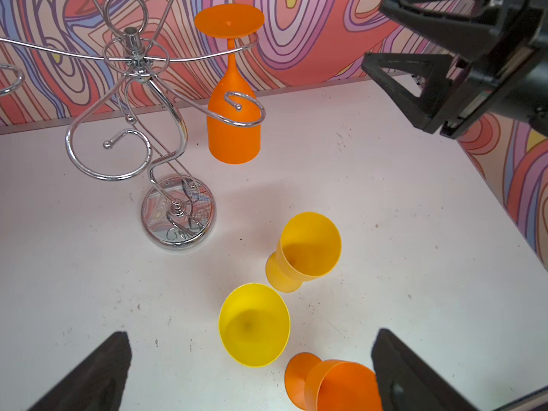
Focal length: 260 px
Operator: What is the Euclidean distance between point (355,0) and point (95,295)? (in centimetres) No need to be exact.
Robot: 77 cm
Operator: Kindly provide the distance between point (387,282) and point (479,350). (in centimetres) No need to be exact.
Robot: 18 cm
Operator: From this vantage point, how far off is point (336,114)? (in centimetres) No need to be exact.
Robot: 69 cm
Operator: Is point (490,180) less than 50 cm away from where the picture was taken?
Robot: No
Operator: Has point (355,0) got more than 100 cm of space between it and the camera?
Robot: No
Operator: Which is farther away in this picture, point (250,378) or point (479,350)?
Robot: Point (479,350)
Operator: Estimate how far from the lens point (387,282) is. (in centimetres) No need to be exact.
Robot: 53 cm
